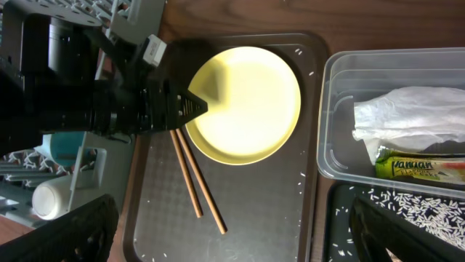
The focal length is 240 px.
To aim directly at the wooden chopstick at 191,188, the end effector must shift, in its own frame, down.
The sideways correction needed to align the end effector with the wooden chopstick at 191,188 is 0.06 m left.
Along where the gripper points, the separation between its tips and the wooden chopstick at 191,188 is 0.23 m.
